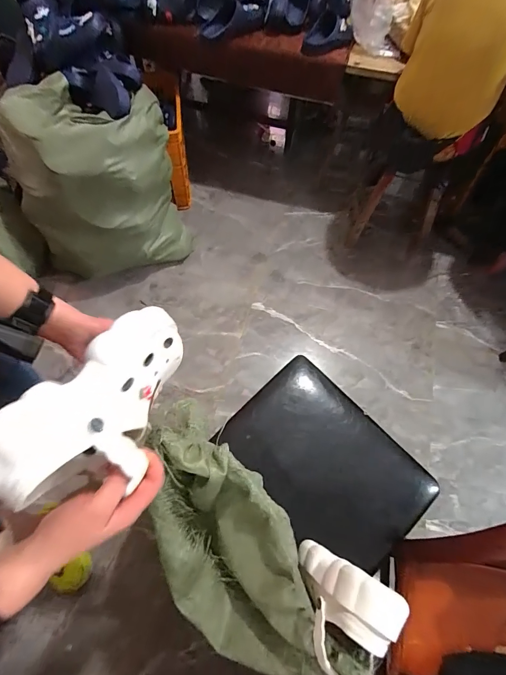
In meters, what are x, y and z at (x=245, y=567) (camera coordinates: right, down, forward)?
(-0.014, 0.407, 0.601)

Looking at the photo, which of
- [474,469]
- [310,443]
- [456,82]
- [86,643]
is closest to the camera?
[310,443]

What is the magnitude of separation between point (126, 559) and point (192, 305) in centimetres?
99.4

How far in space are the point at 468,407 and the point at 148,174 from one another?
1.57m

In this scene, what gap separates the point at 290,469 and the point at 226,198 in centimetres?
155.6

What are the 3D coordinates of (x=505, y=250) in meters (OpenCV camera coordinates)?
(1.156, -0.401, 1.532)

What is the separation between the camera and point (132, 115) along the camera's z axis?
110.5 centimetres

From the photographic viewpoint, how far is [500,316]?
1550 millimetres

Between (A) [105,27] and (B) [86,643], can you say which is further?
(A) [105,27]

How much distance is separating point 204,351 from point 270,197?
3.669ft

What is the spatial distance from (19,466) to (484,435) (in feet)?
5.21

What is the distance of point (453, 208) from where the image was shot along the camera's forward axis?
64.85 inches

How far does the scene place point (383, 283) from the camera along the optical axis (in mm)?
1767

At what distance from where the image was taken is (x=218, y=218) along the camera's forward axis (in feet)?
6.02

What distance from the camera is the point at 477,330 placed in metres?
1.58

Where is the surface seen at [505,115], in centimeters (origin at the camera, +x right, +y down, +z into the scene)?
(100.1, -88.1, 131.8)

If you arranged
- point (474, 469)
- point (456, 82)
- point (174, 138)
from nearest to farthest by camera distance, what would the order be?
1. point (456, 82)
2. point (474, 469)
3. point (174, 138)

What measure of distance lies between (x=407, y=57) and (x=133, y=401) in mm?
1532

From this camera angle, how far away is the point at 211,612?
2.040 feet

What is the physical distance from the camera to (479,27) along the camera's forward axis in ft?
3.14

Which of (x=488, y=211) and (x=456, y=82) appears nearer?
(x=456, y=82)

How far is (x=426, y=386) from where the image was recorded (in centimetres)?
142.6

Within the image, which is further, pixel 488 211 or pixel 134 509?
pixel 488 211
